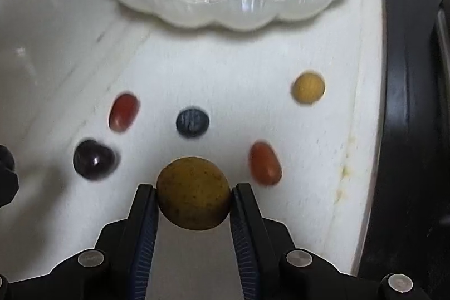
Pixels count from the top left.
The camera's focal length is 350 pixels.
Which would a tape measure from the camera show a smaller reading for, the brown-yellow round fruit @ x=195, y=192 or the red tomato @ x=264, y=162?

The brown-yellow round fruit.

If this image were mirrored left-to-right, would the brown-yellow round fruit @ x=195, y=192 then be to the left or right of the dark cherry @ x=93, y=158?

Left.

Where should a robot be, right or left of the small yellow fruit @ x=307, y=87, to pull it away from the side edge of the picture it's nearest?

Left.

Asked to hand over the right-hand one of the two as seen in the picture, which would you give, the dark cherry @ x=93, y=158 or the small yellow fruit @ x=307, y=87?

The small yellow fruit.

Seen from the reverse side of a transparent slide of this photo, which side of the red tomato @ x=264, y=162 is the brown-yellow round fruit @ x=195, y=192 on: left or right?

Right.

Suppose something hits the red tomato @ x=264, y=162 on the side opposite the red grape @ x=123, y=112. Does the red tomato @ x=264, y=162 move right or left in the image?

Left.

